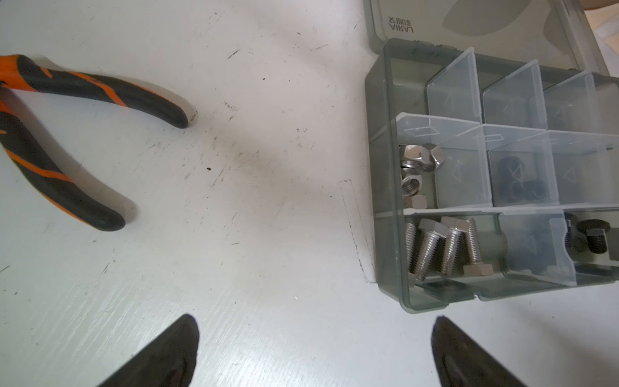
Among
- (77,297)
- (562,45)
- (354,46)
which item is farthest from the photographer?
(562,45)

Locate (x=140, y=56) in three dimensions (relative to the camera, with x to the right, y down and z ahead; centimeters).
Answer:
(-13.3, -10.1, 19.1)

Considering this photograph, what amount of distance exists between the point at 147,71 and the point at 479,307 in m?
0.356

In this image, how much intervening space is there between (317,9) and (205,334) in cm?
28.4

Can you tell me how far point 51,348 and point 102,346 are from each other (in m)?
0.028

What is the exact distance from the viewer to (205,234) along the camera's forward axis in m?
0.183

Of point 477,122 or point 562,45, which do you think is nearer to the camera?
point 477,122

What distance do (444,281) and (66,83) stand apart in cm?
31.2

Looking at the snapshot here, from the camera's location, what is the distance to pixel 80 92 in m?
0.165

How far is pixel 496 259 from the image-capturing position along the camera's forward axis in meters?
0.236

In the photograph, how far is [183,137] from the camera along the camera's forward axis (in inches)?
7.47

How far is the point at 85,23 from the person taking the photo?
0.186 meters

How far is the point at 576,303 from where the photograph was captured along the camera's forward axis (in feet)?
0.837

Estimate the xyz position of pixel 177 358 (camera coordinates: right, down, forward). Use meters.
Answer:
(-0.046, 0.054, 0.083)

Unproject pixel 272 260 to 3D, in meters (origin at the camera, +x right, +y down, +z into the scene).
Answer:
(-0.029, 0.051, 0.192)

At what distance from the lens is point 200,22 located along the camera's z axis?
0.206m

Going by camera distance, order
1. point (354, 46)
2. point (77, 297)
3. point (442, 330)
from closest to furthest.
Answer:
point (442, 330)
point (77, 297)
point (354, 46)

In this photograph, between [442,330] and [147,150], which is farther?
[147,150]

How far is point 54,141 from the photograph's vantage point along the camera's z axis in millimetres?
171

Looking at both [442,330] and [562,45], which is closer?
[442,330]

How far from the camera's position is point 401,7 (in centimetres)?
23.8

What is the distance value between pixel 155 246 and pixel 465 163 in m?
0.252

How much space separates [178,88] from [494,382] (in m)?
0.239
